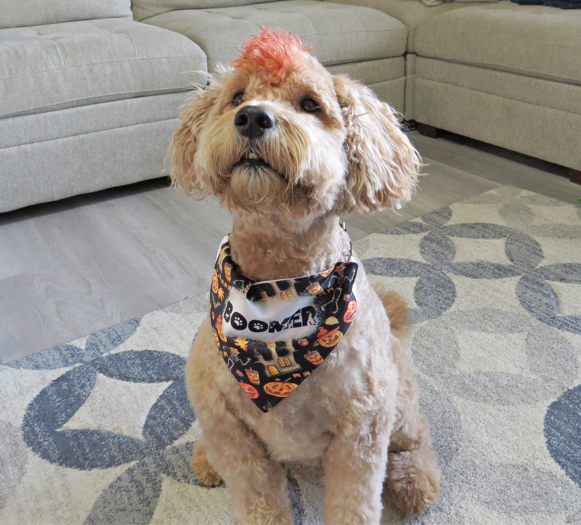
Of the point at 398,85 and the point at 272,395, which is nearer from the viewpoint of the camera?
the point at 272,395

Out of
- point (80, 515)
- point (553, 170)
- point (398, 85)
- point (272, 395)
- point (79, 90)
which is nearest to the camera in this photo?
point (272, 395)

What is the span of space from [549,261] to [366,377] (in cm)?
125

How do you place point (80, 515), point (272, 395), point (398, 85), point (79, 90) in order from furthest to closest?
point (398, 85) → point (79, 90) → point (80, 515) → point (272, 395)

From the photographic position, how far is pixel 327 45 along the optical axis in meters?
2.71

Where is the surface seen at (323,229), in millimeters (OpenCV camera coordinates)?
(56, -56, 932)

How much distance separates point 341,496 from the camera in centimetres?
94

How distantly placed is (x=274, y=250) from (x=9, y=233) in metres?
1.71

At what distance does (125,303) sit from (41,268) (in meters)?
0.45

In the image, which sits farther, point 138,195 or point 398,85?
point 398,85

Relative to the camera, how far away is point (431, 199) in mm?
2408

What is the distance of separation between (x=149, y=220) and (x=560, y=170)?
6.33 ft

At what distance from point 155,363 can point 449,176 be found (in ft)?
5.78

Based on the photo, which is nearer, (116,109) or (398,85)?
(116,109)

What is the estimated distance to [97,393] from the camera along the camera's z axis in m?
1.38

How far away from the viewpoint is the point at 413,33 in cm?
301

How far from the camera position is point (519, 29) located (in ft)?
8.05

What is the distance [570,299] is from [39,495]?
153cm

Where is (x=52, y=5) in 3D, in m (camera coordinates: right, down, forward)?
(-1.21, -1.31, 2.78)

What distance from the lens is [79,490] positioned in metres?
1.13

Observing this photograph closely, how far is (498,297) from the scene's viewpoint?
171cm

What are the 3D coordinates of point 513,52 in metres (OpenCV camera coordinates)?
(1.02, -0.96, 2.49)

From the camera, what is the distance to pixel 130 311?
67.1 inches
